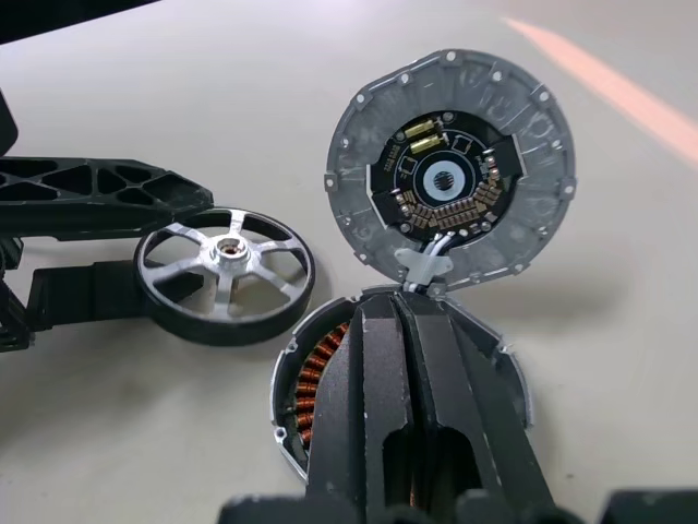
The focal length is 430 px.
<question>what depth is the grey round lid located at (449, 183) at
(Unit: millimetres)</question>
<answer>Around 165mm.</answer>
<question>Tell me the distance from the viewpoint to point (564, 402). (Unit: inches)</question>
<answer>7.1in from the camera.</answer>
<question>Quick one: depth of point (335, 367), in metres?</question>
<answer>Roughly 0.072m.</answer>
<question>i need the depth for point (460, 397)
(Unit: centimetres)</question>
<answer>It's roughly 6.5cm from the lens.</answer>
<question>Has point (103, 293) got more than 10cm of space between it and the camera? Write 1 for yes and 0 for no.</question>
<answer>1</answer>
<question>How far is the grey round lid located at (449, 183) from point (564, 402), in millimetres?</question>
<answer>Roughly 104mm in a straight line.</answer>
